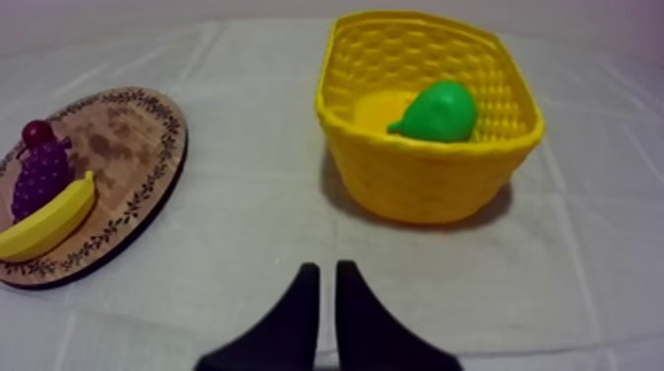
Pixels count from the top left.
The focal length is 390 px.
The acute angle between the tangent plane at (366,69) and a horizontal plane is 76 degrees.
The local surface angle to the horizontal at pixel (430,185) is 82 degrees.
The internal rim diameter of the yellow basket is 8.4 inches.
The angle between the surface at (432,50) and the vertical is 12 degrees.
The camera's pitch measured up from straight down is 41 degrees.
